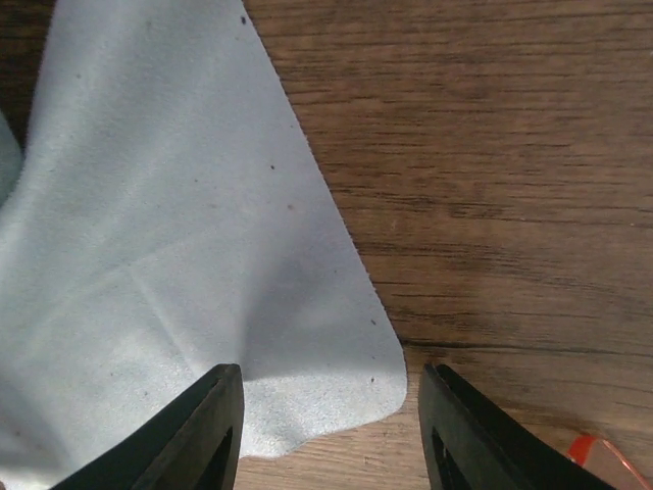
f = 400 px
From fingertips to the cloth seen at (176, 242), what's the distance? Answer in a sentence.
Right now, the cloth seen at (176, 242) is 5.1 centimeters from the gripper tips.
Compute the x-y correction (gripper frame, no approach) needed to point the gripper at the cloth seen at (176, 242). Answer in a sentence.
The alignment correction needed for the cloth seen at (176, 242) in the gripper frame is 3.8 centimeters left and 3.1 centimeters up.
